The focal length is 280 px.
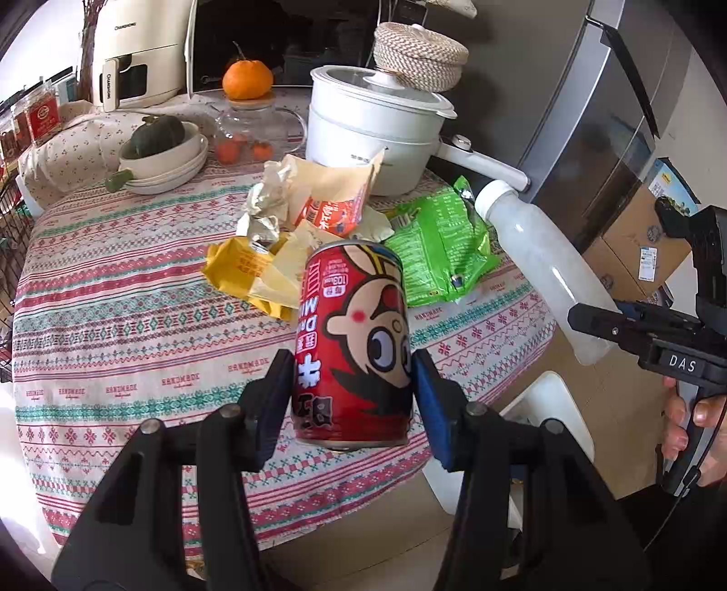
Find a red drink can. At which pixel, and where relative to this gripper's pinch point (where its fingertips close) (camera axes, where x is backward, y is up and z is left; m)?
(354, 336), offset (0.032, 0.017, -0.001)

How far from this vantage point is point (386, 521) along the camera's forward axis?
0.397m

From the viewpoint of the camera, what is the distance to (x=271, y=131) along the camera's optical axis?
0.414m

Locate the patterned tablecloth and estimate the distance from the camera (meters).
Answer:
[114, 318], 0.229 meters

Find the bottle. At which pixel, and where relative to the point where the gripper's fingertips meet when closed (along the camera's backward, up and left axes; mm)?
[541,268], offset (-41, 48, -140)

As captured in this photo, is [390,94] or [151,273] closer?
[151,273]

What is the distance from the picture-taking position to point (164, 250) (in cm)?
30.1

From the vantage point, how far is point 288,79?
42.3cm

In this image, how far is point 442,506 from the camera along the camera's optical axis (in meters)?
0.420

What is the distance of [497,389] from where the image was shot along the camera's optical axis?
0.285 m

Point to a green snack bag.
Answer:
(435,254)

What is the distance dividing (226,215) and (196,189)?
0.094m

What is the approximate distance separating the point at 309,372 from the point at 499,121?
2.125 ft

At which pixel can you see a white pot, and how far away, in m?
[372, 127], 0.332 m

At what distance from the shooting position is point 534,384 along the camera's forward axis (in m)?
0.349

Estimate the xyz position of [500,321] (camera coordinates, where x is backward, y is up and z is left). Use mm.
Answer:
(-341, -48, -204)

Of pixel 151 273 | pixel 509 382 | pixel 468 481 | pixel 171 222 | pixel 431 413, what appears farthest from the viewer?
pixel 171 222

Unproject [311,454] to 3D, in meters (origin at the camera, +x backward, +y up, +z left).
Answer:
(-0.208, -0.145, 0.035)

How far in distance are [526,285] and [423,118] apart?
302mm

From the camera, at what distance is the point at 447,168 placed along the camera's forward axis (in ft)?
2.176

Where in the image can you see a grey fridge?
[604, 113]

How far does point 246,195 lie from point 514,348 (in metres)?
0.440

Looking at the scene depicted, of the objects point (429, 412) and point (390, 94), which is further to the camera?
point (390, 94)
